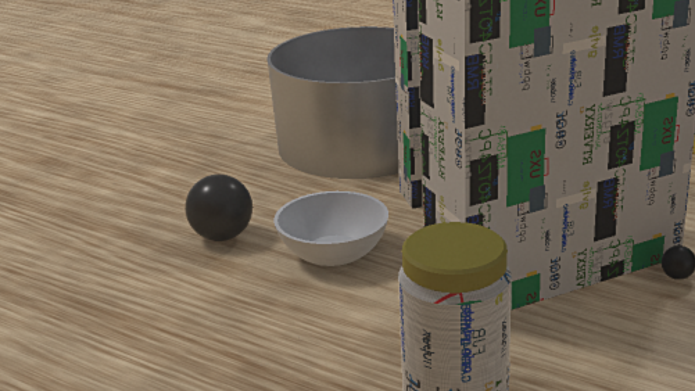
> Judging by depth only, is the bowl at (332, 225) nearer to the viewer than the jar at (455, 330)? Answer yes or no.
No.
> What is the true 3D distance from pixel (369, 86) to pixel (325, 193) (cm)? A rough figure will do.
12 cm.
> Relative to the camera, is pixel (343, 17) farther off than the ball at (218, 207)? Answer yes or no.
Yes.
> Does the camera see pixel (325, 193) from a shorter distance than pixel (260, 113)? Answer yes or no.
Yes.
> Is distance camera to pixel (369, 86) smaller than 170 cm? Answer yes or no.
Yes.
> Using depth, how far is the jar at (455, 330) from pixel (260, 113) (cm)? A rough figure will do.
59 cm.
> I want to know how far pixel (265, 110) is from the camera. I need it in cm. A rough figure will do.
113 cm.
> Report the point-to-point distance between the ball at (218, 207) and the bowl at (332, 225). I need it in cm. A rough figure will do.
10 cm.
